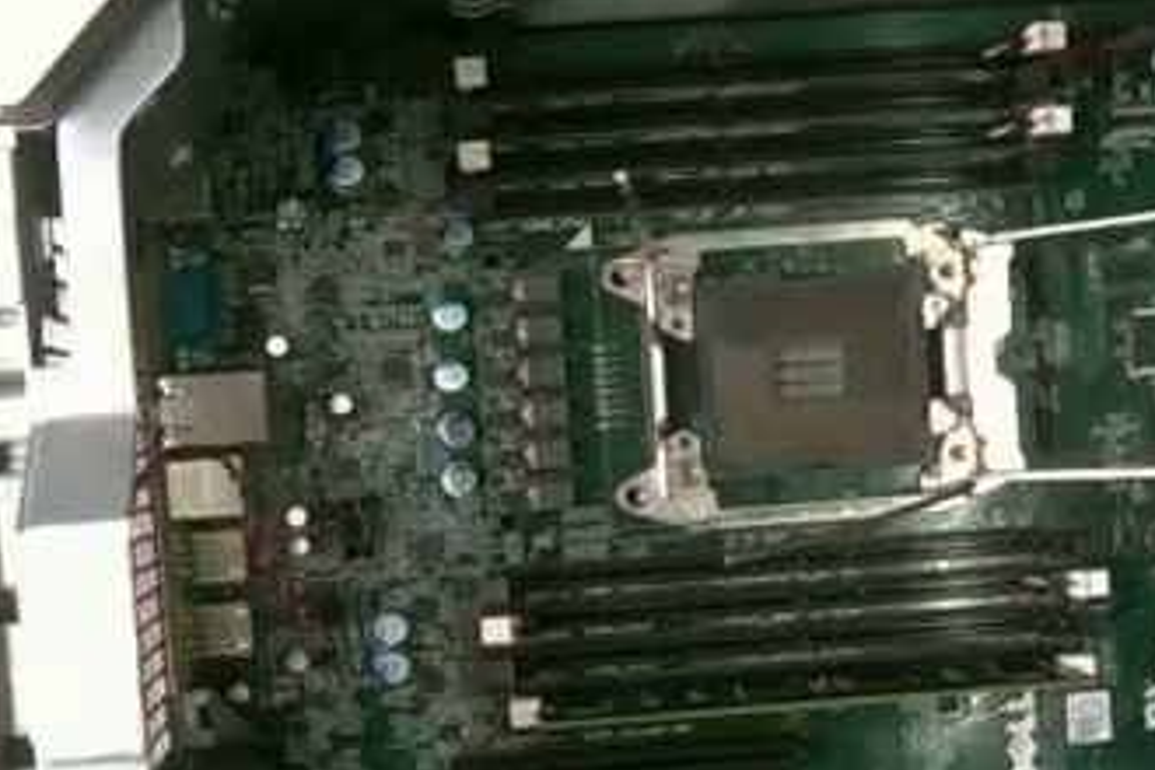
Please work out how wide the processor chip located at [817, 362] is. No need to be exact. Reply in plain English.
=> A grasp on the processor chip located at [817, 362] requires a jaw opening of about 58mm.
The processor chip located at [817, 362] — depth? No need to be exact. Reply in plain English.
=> Along the camera's viewing axis, the processor chip located at [817, 362] is 351mm out.
